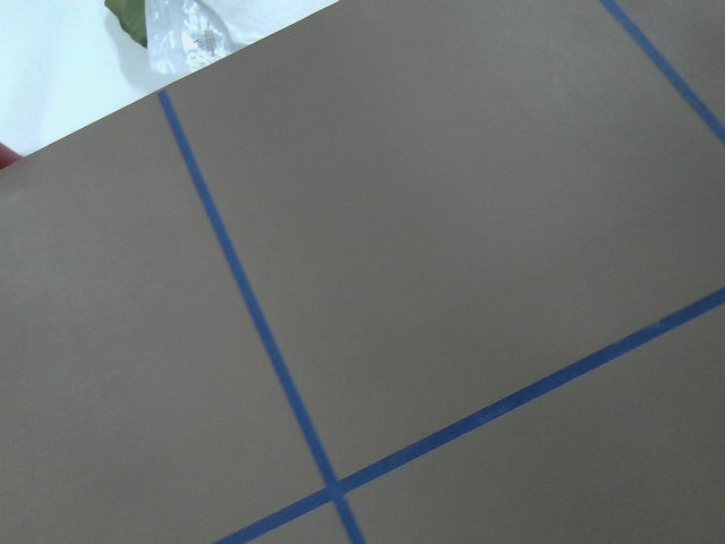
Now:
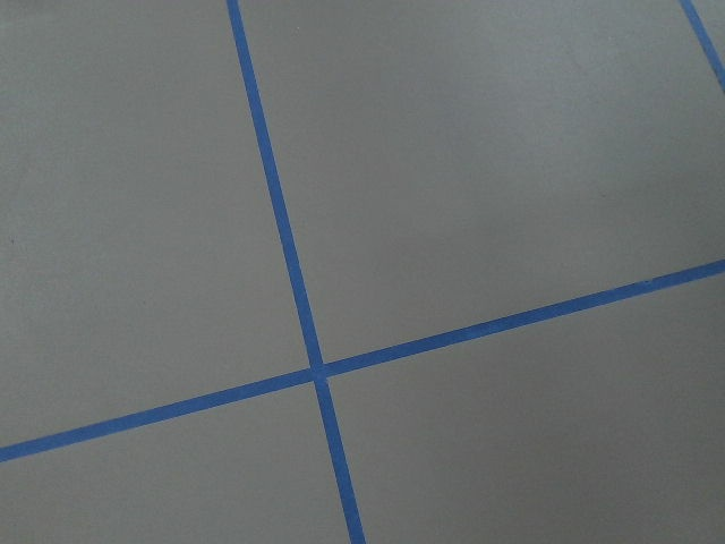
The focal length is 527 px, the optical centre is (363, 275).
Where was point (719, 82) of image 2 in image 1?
[680, 95]
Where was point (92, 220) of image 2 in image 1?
[93, 382]
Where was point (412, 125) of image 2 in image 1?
[377, 216]
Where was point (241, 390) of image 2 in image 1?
[263, 526]
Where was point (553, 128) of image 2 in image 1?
[518, 186]
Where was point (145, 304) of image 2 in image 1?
[156, 456]
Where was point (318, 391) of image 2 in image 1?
[339, 510]
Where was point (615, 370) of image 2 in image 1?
[639, 427]
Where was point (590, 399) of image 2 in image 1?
[619, 464]
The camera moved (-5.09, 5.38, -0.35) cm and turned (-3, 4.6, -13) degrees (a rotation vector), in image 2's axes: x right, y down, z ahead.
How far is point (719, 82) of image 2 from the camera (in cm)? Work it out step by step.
Match in image 1: (680, 95)
Lens distortion: small
Without the rotation = (680, 95) rotated by (3, -4.6, 13) degrees = (663, 143)
Parallax in y = 143 - 82 = 61 px
Pixels from centre = 143 - 275 = -132 px
Depth = (focal length × move down - pixels from centre × move ahead) / parallax = (527 × 5.38 - (-132) × (-0.35)) / 61 = (2835.26 - 46.2) / 61 = 2789.06 / 61 = 45.7 cm
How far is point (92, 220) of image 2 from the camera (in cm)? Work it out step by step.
Match in image 1: (93, 382)
Lens distortion: small
Without the rotation = (93, 382) rotated by (3, -4.6, 13) degrees = (24, 287)
Parallax in x = 24 - 92 = -68 px
Pixels from centre = 24 - 363 = -339 px
Depth = (focal length × move right - pixels from centre × move ahead) / parallax = (527 × (-5.09) - (-339) × (-0.35)) / (-68) = (-2682.43 - 118.65) / (-68) = -2801.08 / (-68) = 41.2 cm
